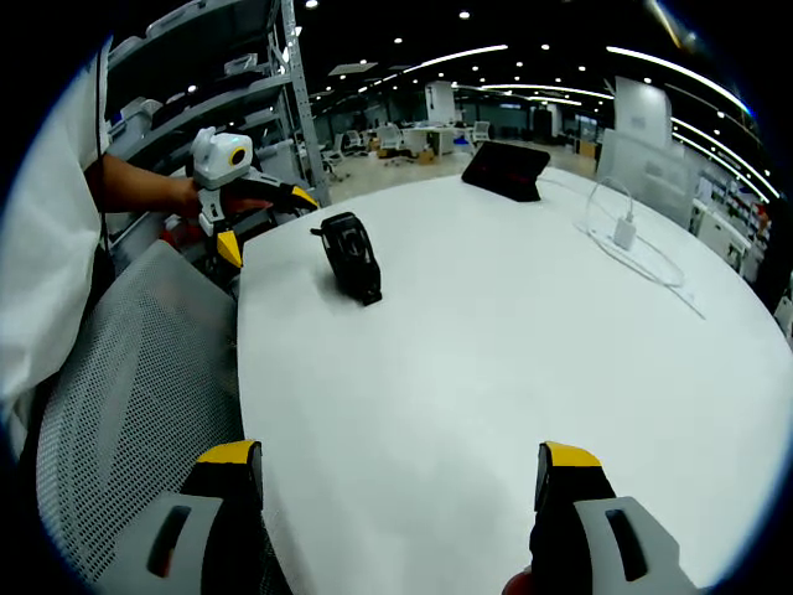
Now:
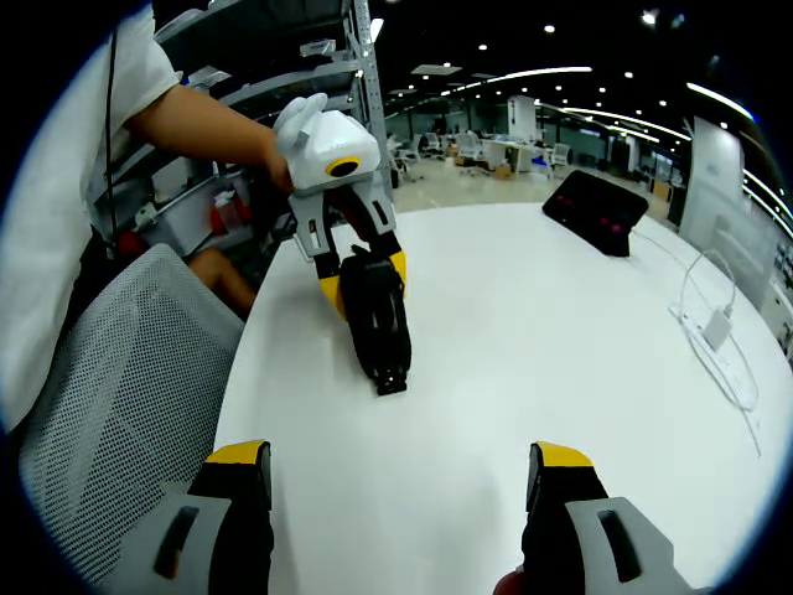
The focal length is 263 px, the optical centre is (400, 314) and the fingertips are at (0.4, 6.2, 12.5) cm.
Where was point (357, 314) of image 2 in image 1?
[342, 252]
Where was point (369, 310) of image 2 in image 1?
[350, 247]
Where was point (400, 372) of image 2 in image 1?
[377, 288]
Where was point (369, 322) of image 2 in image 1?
[351, 252]
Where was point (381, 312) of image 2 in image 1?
[357, 243]
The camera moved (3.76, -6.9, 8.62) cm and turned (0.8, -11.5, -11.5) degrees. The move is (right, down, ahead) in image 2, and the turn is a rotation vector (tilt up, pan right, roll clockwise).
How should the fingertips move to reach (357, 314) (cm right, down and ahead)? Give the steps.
In image 1: (342, 252)
Lens distortion: small
With the camera's turn undone = (342, 252) rotated by (-0.8, 11.5, 11.5) degrees = (408, 252)
Disparity in y = 252 - 314 = -62 px
Pixels from centre = 252 - 314 = -62 px
Depth = (focal length · move down - pixels from centre · move ahead) / disparity = (263 · (-6.9) - (-62) · 8.62) / (-62) = (-1814.7 - (-534.44)) / (-62) = -1280.26 / (-62) = 20.6 cm
Right of the camera = (x - centre x) · depth / focal length = (357 - 400) · 20.6 / 263 = -3.4 cm
Down from the camera = (y - centre y) · depth / focal length = (314 - 314) · 20.6 / 263 = 0.0 cm
From the fingertips = (right, down, depth) - fingertips = (-3.4, 0.0, 20.6) - (0.4, 6.2, 12.5) = (-3.8, -6.2, 8.1) cm
Would the fingertips close on that exact spot? no
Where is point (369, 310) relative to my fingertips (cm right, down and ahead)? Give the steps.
In image 1: (350, 247)
Lens distortion: small
With the camera's turn undone = (350, 247) rotated by (-0.8, 11.5, 11.5) degrees = (417, 248)
Disparity in y = 248 - 310 = -62 px
Pixels from centre = 248 - 314 = -66 px
Depth = (focal length · move down - pixels from centre · move ahead) / disparity = (263 · (-6.9) - (-66) · 8.62) / (-62) = (-1814.7 - (-568.92)) / (-62) = -1245.78 / (-62) = 20.1 cm
Right of the camera = (x - centre x) · depth / focal length = (369 - 400) · 20.1 / 263 = -2.4 cm
Down from the camera = (y - centre y) · depth / focal length = (310 - 314) · 20.1 / 263 = -0.3 cm
From the fingertips = (right, down, depth) - fingertips = (-2.4, -0.3, 20.1) - (0.4, 6.2, 12.5) = (-2.8, -6.5, 7.6) cm
Would the fingertips close on that exact spot? no
